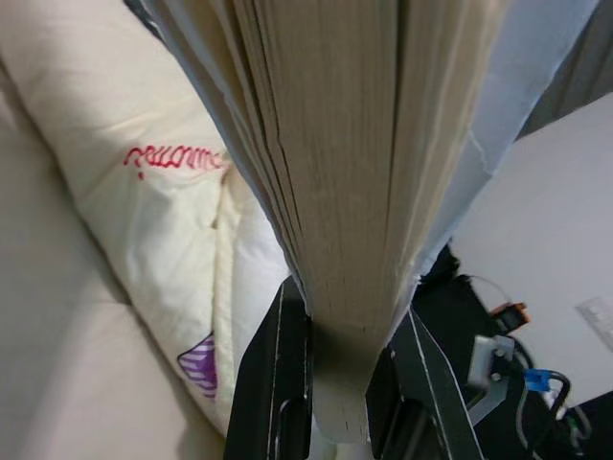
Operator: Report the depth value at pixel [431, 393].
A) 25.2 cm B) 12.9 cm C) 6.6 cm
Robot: C) 6.6 cm
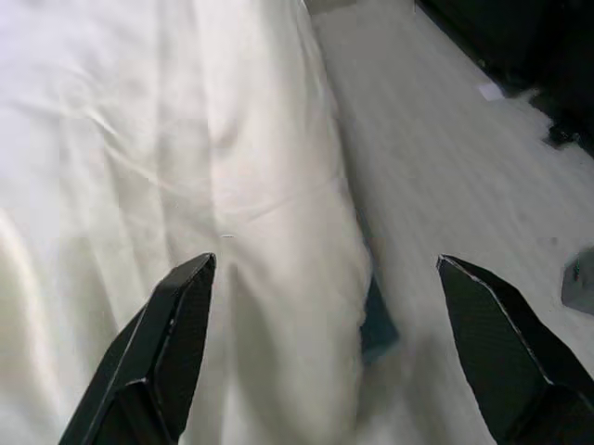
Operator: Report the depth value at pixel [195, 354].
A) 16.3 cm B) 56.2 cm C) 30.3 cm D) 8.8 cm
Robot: D) 8.8 cm
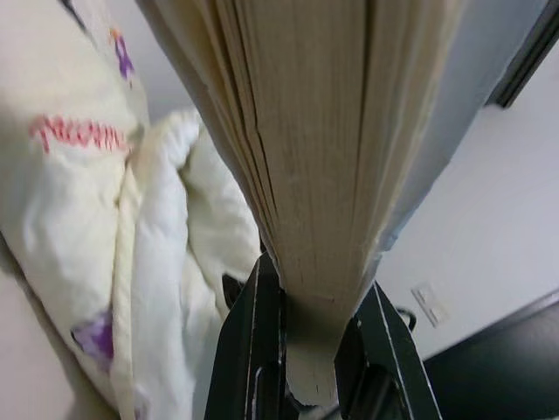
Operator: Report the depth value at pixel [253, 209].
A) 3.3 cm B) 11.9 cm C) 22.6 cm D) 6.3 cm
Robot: D) 6.3 cm
